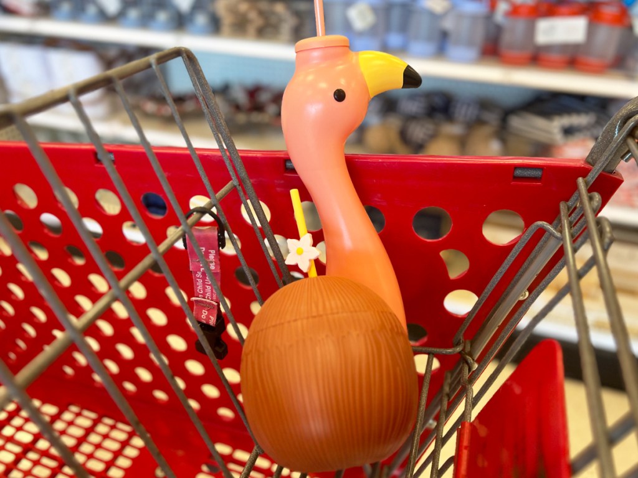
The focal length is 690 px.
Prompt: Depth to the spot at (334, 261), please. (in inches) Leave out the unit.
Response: 18.3

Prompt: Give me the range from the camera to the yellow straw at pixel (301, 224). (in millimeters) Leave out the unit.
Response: 452

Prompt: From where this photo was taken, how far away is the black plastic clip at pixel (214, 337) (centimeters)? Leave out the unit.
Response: 46.1

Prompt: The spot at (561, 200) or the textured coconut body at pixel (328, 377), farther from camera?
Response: spot at (561, 200)

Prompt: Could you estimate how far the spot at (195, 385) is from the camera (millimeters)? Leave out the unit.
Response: 598

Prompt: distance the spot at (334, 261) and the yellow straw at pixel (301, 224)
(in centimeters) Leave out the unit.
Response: 3.5

